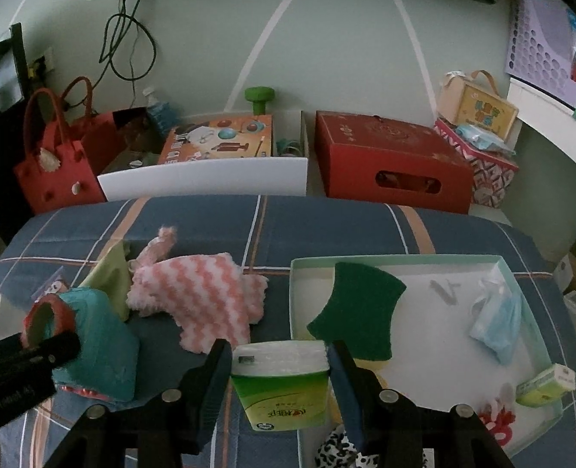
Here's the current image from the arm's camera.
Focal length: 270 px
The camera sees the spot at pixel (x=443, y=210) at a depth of 0.50 m.
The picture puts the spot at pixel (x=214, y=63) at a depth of 0.57 m.
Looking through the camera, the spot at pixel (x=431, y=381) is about 0.19 m away.
